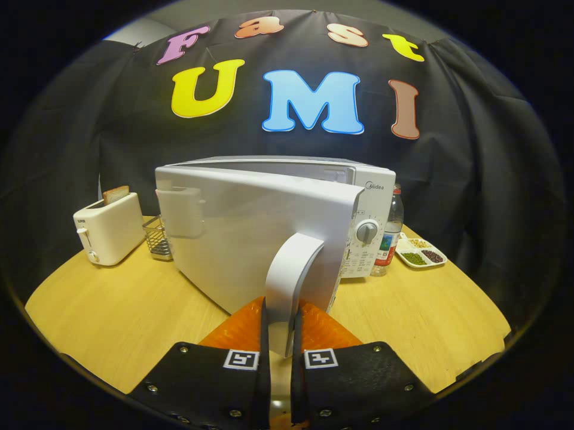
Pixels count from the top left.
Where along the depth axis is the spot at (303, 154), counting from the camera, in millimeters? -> 633 mm
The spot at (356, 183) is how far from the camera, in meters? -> 0.267 m
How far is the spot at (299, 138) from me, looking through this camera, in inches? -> 24.2 in
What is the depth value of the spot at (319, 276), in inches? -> 4.8 in
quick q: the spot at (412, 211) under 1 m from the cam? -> yes
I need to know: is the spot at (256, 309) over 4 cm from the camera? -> yes
